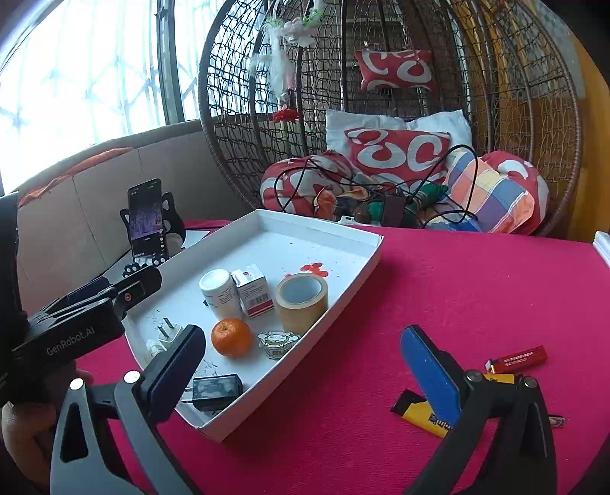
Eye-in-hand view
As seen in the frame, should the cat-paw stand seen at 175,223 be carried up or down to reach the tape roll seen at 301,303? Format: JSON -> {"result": "down"}
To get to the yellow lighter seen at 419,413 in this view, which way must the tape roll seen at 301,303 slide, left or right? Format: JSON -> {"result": "right"}
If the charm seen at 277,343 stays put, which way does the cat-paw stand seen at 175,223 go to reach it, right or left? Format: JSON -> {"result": "right"}
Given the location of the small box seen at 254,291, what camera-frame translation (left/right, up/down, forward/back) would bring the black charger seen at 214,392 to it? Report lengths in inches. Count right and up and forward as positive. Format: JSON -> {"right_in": 1, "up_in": 3, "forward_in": 3}
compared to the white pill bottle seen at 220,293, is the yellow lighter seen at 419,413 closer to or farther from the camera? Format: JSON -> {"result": "closer"}
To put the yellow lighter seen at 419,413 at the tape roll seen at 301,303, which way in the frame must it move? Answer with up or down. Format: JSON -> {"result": "up"}
